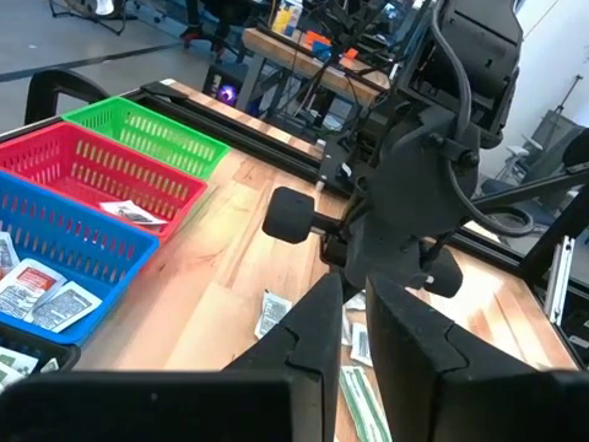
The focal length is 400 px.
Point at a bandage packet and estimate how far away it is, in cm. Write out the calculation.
Pixel: (34, 281)
Endpoints: (9, 274), (37, 305)
Size in the image = √((37 - 9)² + (305 - 274)²) = 42 px
Real size ≈ 2.9 cm
Distance = focal length × real size / size in the image = 400 × 2.9 / 42 = 27.6 cm
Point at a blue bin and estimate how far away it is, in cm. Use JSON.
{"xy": [84, 243], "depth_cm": 30.6}
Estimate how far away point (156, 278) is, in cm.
35.1
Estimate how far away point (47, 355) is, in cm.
20.8
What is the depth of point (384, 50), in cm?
200.1
